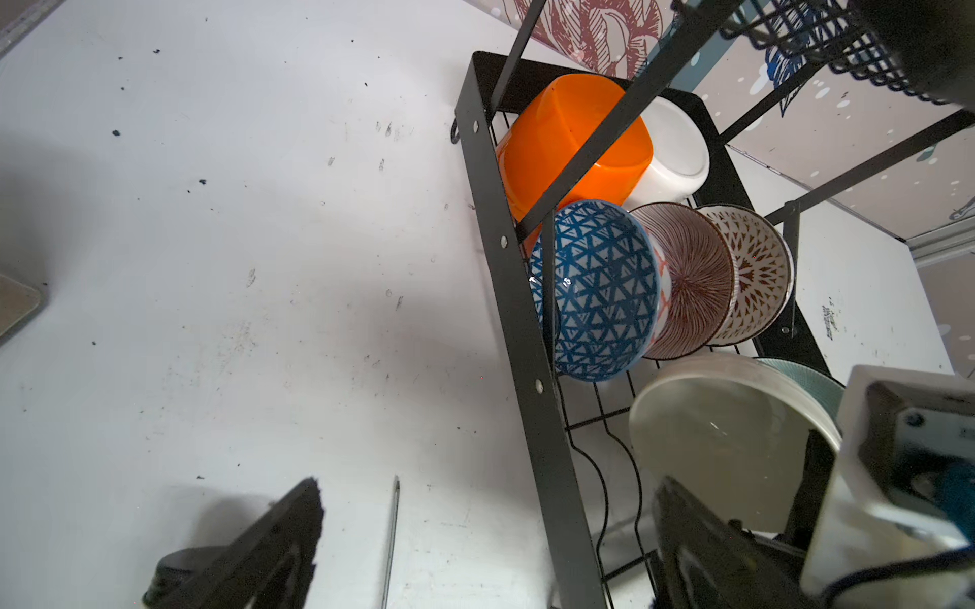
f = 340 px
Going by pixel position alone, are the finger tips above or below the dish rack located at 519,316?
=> below
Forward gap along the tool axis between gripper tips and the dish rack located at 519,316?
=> 14.0 cm
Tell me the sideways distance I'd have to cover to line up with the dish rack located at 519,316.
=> 2.6 cm to the right
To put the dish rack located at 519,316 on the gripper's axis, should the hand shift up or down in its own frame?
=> down
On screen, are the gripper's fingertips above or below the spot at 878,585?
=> above
